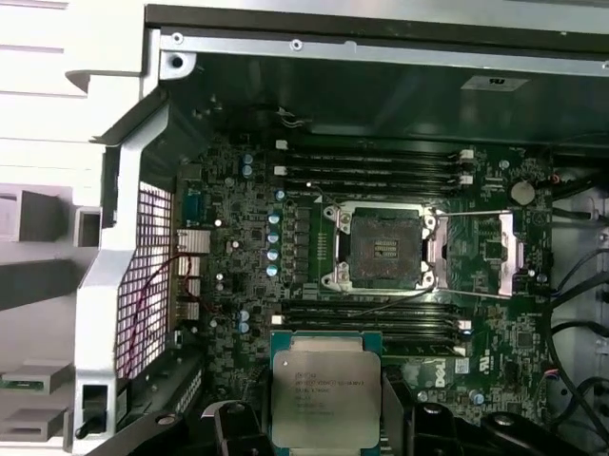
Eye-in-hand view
what is distance of the socket at (386, 247) to the camera 12.1 in
How far is the green motherboard at (227, 285) away from the socket at (386, 247)? 5.2 in
Which of these is closer to the viewer: the surface at (104, 328) or the green motherboard at (227, 285)? the surface at (104, 328)
which one closer to camera, the cpu at (325, 397) or the surface at (581, 388)? the cpu at (325, 397)
Tell me the distance from the viewpoint to the surface at (468, 156). 11.7 in
The surface at (196, 65) vs the surface at (484, 353): is the first one farther from the camera? nope
What's the distance between the surface at (39, 235) and the cpu at (325, 397)? 10.6 in
How far from the surface at (355, 257) is the surface at (581, 388)? 8.5 in
